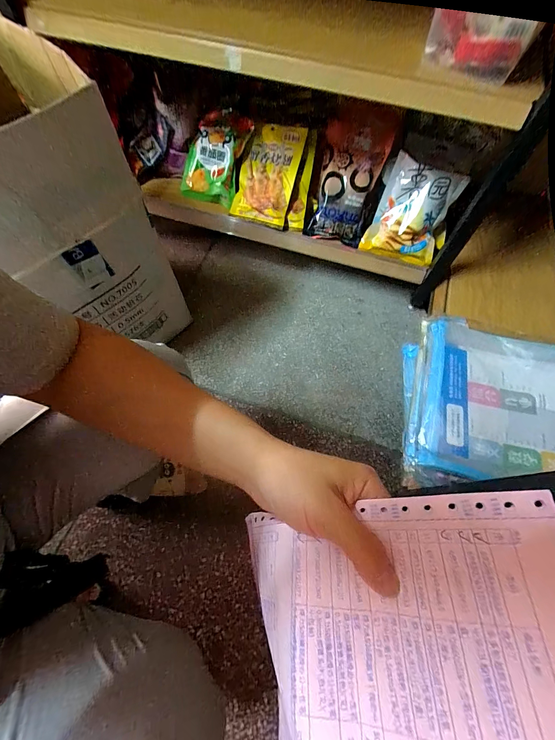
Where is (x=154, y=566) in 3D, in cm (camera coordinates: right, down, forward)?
(-23.6, 37.7, 58.2)

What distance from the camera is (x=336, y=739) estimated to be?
5.82 inches

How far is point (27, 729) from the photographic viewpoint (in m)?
0.28

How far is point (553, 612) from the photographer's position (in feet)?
0.43

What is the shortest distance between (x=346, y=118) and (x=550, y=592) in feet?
2.85

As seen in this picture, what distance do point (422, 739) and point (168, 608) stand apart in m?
0.56

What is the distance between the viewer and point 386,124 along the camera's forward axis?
677 mm

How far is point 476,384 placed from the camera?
486 millimetres

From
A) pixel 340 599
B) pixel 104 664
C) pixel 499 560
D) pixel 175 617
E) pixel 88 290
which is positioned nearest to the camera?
pixel 499 560

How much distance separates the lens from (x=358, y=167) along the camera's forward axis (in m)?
0.72

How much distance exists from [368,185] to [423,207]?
0.14 metres

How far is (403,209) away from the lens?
0.69m

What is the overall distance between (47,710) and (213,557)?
0.32 m

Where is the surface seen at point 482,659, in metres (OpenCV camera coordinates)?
(0.093, 0.131, 0.137)

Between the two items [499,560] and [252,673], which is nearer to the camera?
[499,560]

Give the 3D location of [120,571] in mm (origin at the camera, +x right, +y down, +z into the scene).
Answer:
(-297, 379, 572)

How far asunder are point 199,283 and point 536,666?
0.92 metres

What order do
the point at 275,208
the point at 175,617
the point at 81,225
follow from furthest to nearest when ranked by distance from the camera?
the point at 275,208
the point at 175,617
the point at 81,225

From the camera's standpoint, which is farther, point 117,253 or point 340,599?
point 117,253

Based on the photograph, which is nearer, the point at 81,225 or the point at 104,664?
the point at 104,664

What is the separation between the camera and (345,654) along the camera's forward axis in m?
0.16

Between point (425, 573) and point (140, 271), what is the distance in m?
0.60

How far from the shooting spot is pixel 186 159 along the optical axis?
782 mm
